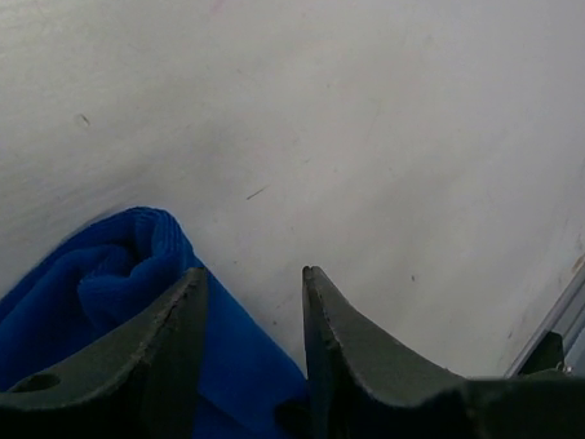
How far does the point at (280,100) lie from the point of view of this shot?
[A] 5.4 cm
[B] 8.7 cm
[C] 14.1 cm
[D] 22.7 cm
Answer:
[D] 22.7 cm
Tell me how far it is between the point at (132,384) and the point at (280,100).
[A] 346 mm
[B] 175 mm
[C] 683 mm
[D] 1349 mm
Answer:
[B] 175 mm
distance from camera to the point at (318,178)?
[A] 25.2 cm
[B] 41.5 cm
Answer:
[A] 25.2 cm
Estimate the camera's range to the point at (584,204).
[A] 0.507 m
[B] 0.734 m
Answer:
[A] 0.507 m
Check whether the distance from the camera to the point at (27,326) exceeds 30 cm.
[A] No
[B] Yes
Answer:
[A] No
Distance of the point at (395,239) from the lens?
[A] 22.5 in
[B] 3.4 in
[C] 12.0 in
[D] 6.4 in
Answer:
[C] 12.0 in
